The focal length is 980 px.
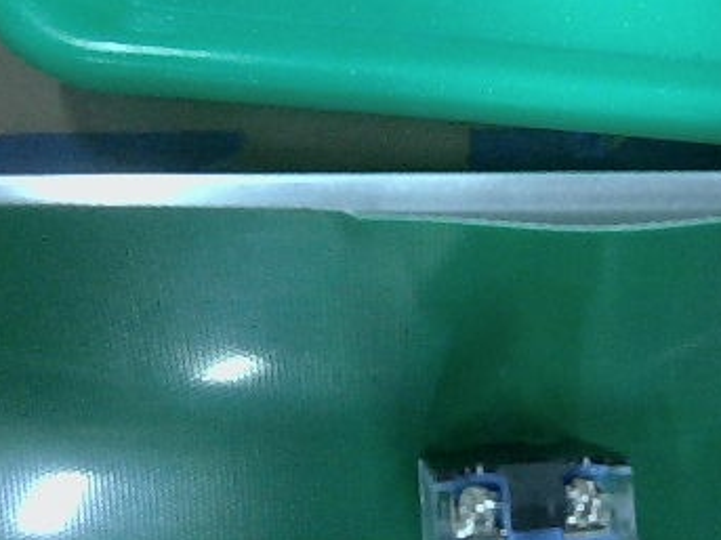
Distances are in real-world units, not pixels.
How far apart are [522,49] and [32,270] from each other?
0.372 feet

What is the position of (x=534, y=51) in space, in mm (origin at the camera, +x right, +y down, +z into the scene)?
(38, -48, 215)

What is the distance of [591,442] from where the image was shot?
6.23 inches

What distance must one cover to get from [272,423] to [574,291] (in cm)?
5.4

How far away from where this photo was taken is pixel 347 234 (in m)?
0.160

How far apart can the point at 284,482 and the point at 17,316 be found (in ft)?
0.165

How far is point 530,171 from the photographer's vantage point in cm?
22.2

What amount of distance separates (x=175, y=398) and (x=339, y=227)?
1.53 inches

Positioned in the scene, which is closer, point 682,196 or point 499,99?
point 682,196

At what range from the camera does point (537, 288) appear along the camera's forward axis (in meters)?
0.157

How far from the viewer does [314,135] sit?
0.227 meters

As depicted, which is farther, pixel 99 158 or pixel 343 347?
pixel 99 158

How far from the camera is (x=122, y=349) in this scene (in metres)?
0.163

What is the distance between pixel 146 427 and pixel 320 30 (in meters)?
0.100

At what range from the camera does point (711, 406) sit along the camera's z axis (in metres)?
0.158

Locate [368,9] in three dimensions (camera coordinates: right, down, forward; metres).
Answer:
(0.002, -0.058, 0.223)

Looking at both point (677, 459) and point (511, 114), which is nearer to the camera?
point (677, 459)

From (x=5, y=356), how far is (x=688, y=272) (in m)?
0.112

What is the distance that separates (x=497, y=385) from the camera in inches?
6.26

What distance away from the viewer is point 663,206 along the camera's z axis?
0.513ft

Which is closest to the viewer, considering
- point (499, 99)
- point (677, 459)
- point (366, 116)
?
point (677, 459)

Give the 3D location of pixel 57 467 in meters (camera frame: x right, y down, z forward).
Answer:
(-0.050, 0.033, 0.165)

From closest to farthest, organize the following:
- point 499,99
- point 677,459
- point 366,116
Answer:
point 677,459, point 499,99, point 366,116
